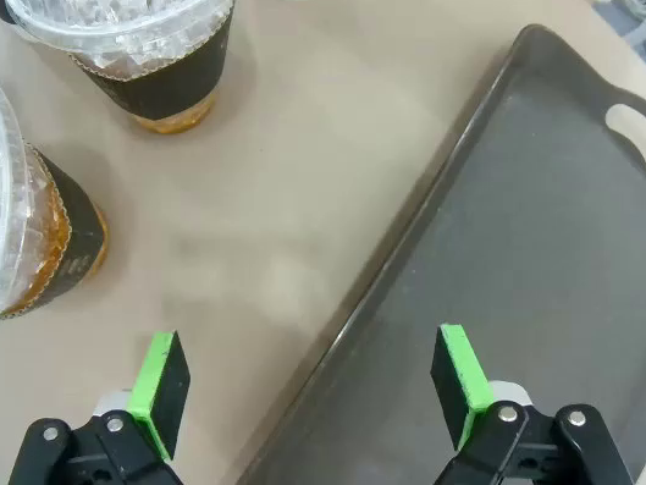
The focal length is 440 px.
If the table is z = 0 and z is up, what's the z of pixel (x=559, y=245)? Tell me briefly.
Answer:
Its height is 0.0 centimeters.
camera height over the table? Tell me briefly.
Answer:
The camera is at 25.1 centimeters.
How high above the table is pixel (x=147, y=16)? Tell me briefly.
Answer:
It's 14.7 centimeters up.
